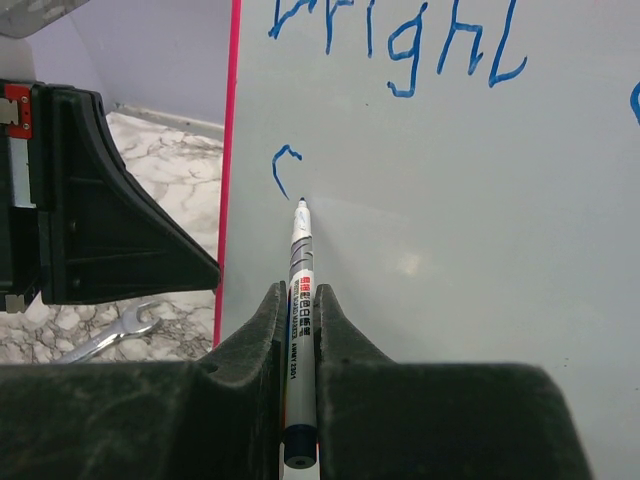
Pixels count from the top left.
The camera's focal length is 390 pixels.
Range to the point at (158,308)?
I'd estimate 43.5 cm.
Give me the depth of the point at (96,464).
It's roughly 3.0 cm from the lens.
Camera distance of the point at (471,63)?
That's 13.7 cm.
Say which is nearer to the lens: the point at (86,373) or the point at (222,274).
It's the point at (86,373).
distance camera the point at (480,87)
Maybe 13.8 cm.
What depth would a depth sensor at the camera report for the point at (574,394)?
It's roughly 15.5 cm from the lens.
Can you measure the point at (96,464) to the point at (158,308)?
It's about 44.2 cm.
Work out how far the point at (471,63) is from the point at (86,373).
Somewhere around 14.6 cm.
